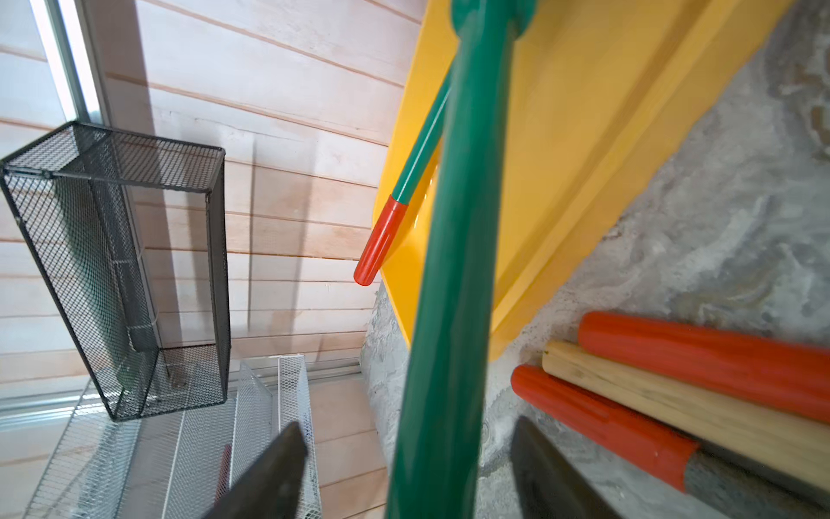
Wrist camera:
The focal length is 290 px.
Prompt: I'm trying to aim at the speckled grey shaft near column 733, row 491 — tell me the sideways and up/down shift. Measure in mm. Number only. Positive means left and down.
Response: (-144, +53)

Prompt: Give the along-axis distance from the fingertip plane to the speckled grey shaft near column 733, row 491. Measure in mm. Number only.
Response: 10

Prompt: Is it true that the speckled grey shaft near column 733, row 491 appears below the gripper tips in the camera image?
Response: yes

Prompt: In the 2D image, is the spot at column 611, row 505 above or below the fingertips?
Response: below

